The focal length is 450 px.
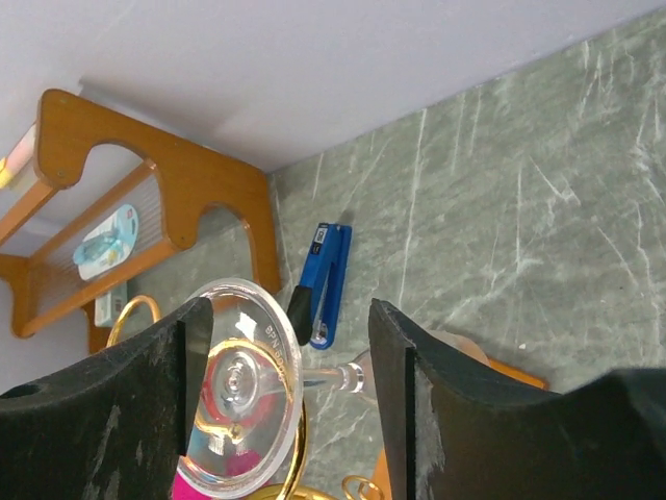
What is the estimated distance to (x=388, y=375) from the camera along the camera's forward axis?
0.110 m

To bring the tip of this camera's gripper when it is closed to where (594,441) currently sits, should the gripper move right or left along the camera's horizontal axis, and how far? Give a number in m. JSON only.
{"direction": "right", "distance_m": 0.036}

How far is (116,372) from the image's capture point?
0.082 meters

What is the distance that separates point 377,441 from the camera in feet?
1.605

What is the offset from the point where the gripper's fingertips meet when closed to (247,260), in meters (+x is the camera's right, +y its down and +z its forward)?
(-0.113, -0.002, 0.511)

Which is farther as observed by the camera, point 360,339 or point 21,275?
point 21,275

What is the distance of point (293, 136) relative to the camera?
22.61 inches

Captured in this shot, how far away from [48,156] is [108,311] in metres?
0.454

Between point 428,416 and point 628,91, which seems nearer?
point 428,416

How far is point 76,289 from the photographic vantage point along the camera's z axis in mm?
651

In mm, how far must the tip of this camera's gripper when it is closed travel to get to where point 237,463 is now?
50

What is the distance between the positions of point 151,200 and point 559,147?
458 mm

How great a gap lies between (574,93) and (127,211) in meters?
0.532

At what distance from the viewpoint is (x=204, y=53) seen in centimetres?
42.2

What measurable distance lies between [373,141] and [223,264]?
30.2cm

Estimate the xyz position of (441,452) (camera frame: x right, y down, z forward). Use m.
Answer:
(0.016, 0.031, 0.070)

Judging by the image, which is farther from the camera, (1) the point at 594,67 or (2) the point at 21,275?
(2) the point at 21,275

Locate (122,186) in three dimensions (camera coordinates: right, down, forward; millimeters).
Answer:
(-292, -87, 607)

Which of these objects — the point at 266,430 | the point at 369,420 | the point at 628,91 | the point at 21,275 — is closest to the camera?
the point at 266,430

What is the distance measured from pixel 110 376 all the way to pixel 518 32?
0.459 meters

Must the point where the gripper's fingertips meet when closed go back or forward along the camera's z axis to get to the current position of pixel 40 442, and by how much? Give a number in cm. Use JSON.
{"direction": "back", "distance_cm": 9.7}

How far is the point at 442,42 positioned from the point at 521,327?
0.274 meters

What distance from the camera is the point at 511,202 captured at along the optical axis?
0.444 m

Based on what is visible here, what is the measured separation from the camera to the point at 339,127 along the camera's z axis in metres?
0.557

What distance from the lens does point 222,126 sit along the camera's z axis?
0.546m

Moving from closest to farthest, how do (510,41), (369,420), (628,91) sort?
(628,91) → (510,41) → (369,420)

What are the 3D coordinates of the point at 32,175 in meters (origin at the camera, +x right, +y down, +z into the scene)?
(-0.319, -0.079, 0.458)
